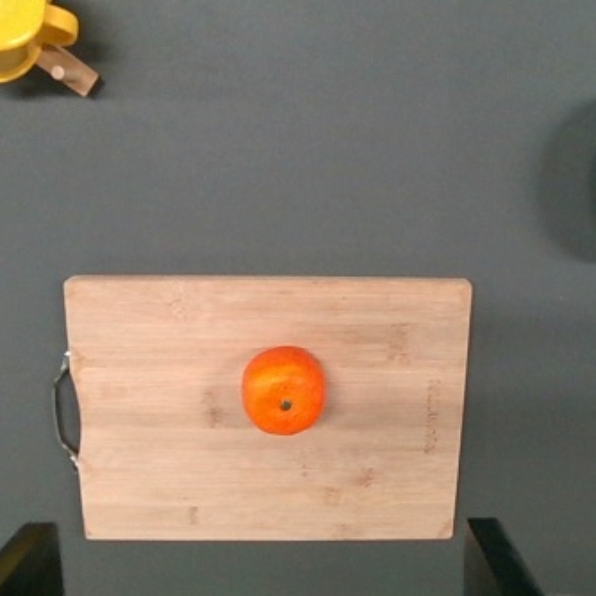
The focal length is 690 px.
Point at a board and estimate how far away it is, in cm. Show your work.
Position in the image: (163, 404)
Edge pixels: (79, 408), (463, 408)
Span in the image = 463 - 79 = 384 px
Physical span ≈ 32.6 cm
Depth = focal length × physical span / span in the image = 690 × 32.6 / 384 = 58.6 cm
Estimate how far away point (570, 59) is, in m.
0.536
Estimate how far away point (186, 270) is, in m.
0.569
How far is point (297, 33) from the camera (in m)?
0.526
